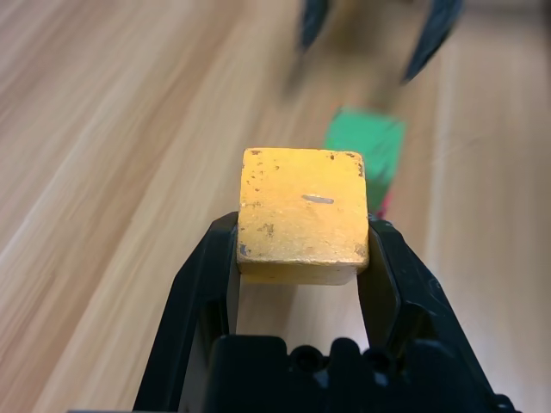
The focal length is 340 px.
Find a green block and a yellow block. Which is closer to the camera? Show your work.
Green block: pixel (374, 135), depth ≈ 18.4 cm
Yellow block: pixel (303, 224), depth ≈ 10.8 cm
Compare the depths: 10.8 < 18.4
Closer to the camera: yellow block
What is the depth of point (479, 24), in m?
0.33
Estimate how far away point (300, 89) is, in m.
0.32
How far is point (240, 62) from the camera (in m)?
0.34
